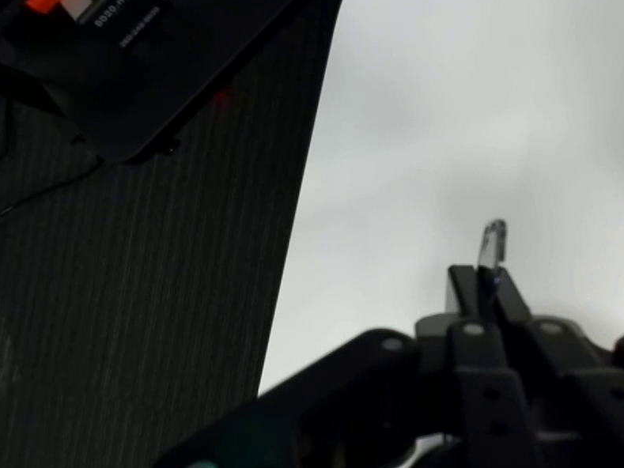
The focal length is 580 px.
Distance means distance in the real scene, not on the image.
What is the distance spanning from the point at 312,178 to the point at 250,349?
83.9 cm

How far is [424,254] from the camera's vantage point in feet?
0.958

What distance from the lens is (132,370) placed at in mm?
1174

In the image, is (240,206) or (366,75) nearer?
(366,75)

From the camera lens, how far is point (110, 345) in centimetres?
119.0

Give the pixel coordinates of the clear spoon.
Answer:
(493, 243)

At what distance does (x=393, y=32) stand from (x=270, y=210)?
0.815m

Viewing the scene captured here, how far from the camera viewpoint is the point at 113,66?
349 millimetres

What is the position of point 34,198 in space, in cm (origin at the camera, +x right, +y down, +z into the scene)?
(-56.2, -7.2, 124.9)

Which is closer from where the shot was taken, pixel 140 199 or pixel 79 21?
pixel 79 21

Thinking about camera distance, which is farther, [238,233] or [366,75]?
[238,233]

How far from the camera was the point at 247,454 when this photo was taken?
0.090 meters

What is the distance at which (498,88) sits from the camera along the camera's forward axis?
28.7 cm

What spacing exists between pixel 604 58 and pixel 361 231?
0.485 feet

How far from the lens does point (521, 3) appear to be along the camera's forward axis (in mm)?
287

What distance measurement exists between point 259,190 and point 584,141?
874 millimetres

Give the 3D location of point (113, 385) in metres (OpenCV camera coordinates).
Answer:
(-0.387, 0.299, 1.186)

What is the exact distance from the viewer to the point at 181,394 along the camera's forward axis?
114.2 centimetres
